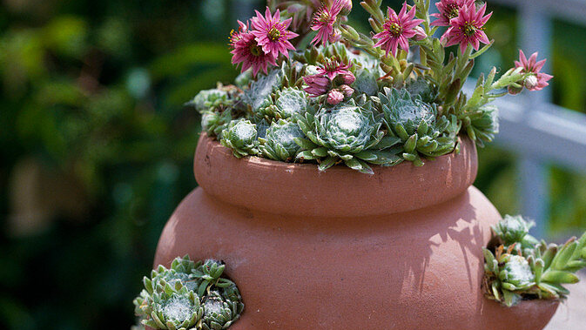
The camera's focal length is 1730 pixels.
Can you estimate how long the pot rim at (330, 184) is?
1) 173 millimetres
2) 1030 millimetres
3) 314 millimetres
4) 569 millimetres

1)

